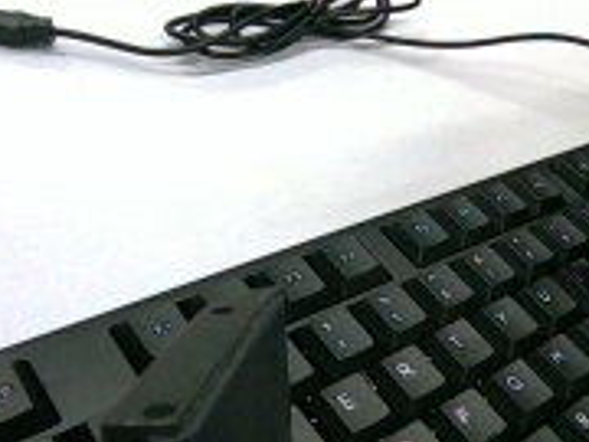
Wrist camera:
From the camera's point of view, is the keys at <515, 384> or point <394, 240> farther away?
point <394, 240>
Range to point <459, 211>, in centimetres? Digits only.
22.8
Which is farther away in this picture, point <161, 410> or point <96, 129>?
point <96, 129>
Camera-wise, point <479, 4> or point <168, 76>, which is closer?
point <168, 76>
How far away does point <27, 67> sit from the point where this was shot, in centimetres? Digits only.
29.9
